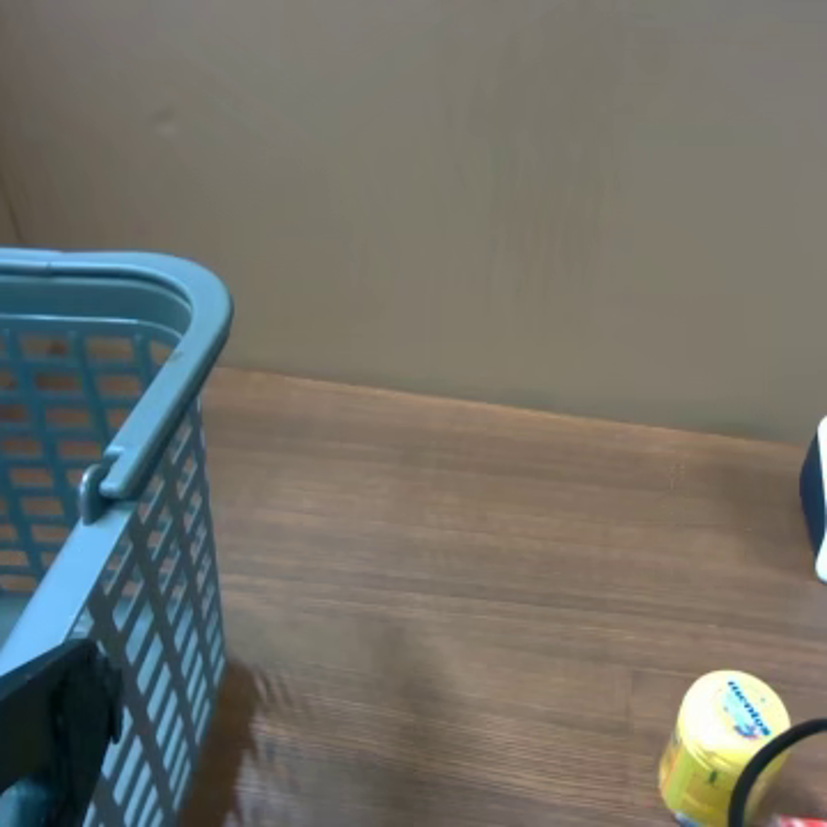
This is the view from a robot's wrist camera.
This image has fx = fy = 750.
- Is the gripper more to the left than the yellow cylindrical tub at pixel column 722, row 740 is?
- Yes
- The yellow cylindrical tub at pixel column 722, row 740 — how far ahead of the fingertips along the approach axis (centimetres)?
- 19.9 centimetres
